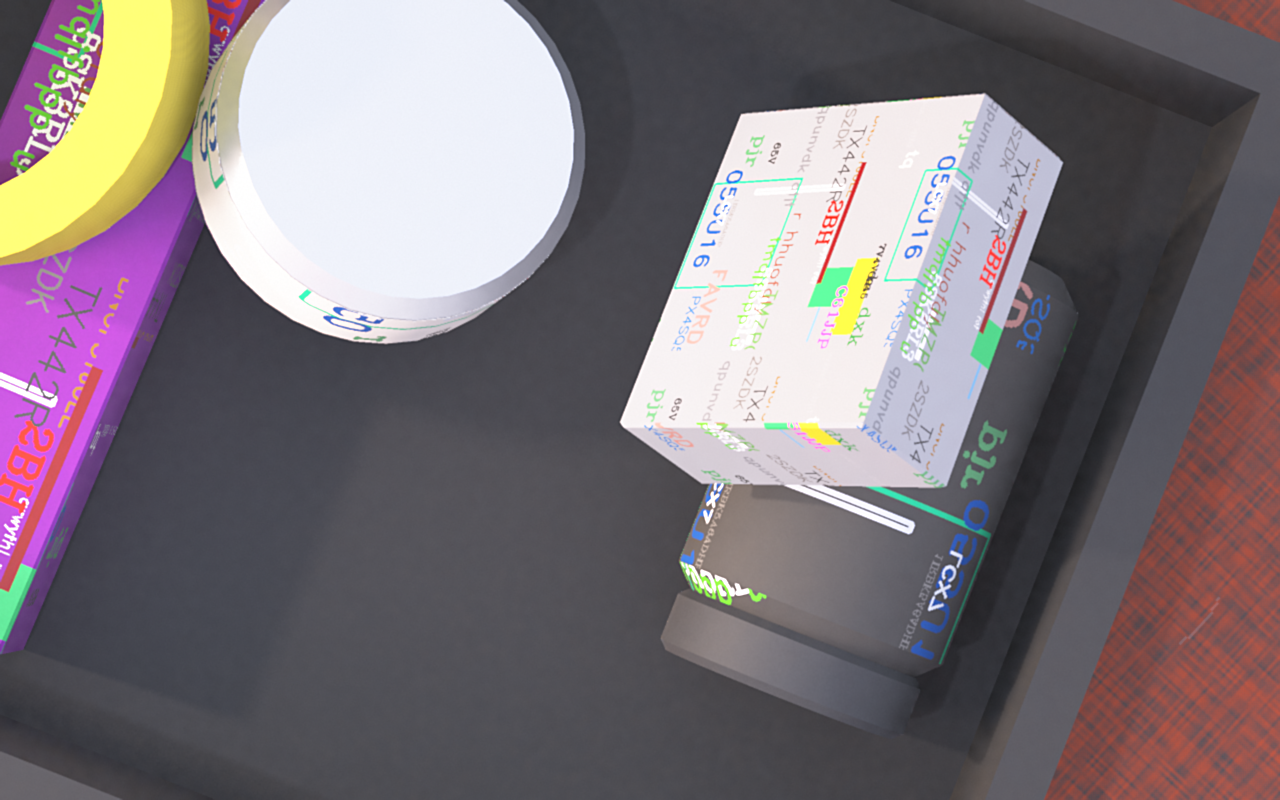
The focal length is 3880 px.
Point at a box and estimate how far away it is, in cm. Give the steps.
Pixel: (844, 294)
Opposite edges: (772, 484), (910, 100)
Apparent span = √((910 − 772)² + (484 − 100)²) = 408 px
True span ≈ 8.8 cm
Distance from the camera = focal length × true span / apparent span = 3880 × 8.8 / 408 = 83.7 cm
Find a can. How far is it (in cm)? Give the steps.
Pixel: (388, 160)
Opposite edges: (193, 172), (582, 172)
Apparent span = 582 − 193 = 389 px
True span ≈ 8.7 cm
Distance from the camera = focal length × true span / apparent span = 3880 × 8.7 / 389 = 86.8 cm
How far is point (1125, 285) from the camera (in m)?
0.926
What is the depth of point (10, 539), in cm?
88.9
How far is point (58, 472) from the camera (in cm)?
88.9
